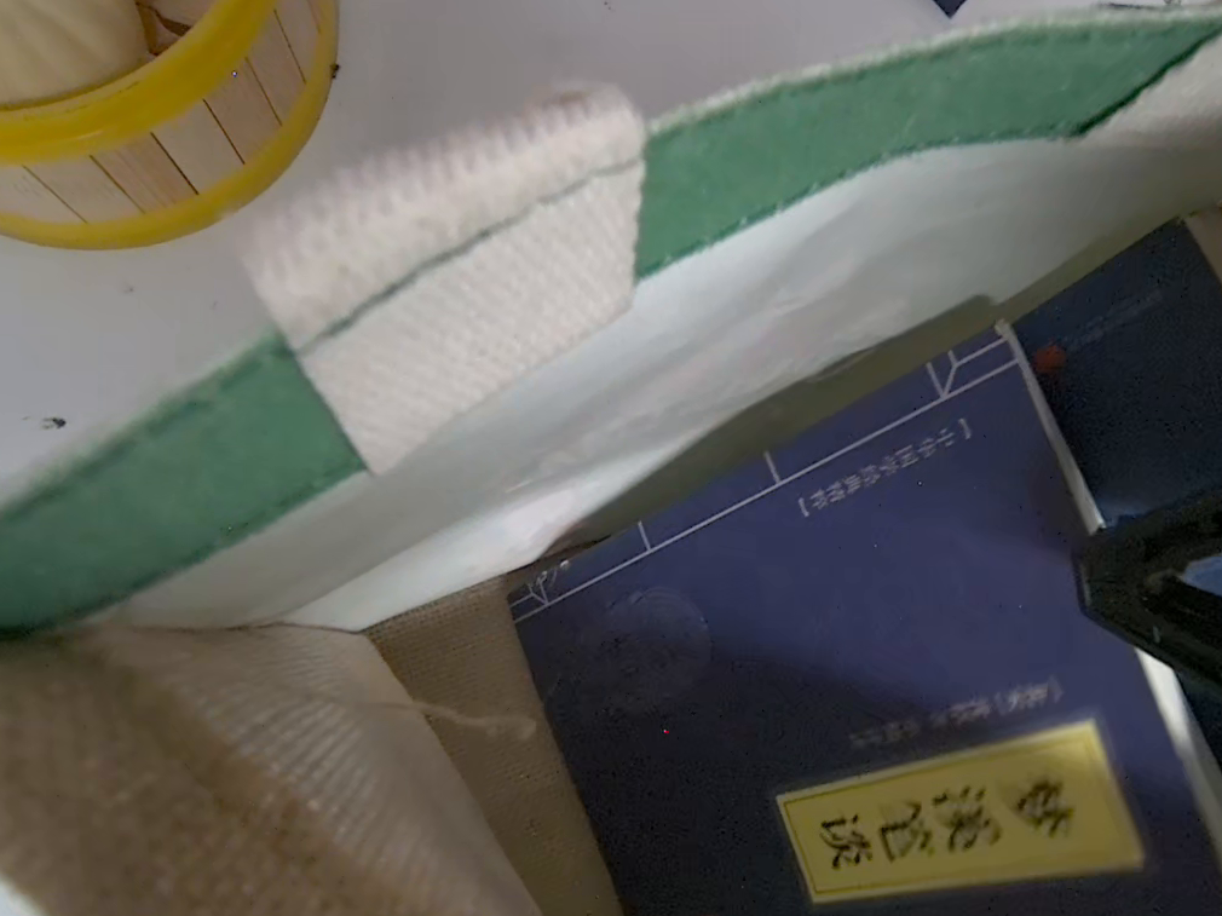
Q1. Between the navy book at x=957, y=700 and the yellow steamer basket, which is further from where the shot was taken? Return JSON.
A1. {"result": "yellow steamer basket"}

Q2. Am I right that the yellow label is wider than 7.9 cm? Return JSON.
A2. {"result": false}

Q3. I'd like the real length of the yellow label, please. Give it in centimetres. Return JSON.
A3. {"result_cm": 9.0}

Q4. The canvas bag at x=876, y=176 and the yellow label at x=1054, y=790: distance (centimetres)? Return JSON.
A4. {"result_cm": 16.1}

Q5. Guess how far the canvas bag is from the lens. Give it in centimetres. Return JSON.
A5. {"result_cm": 10.4}

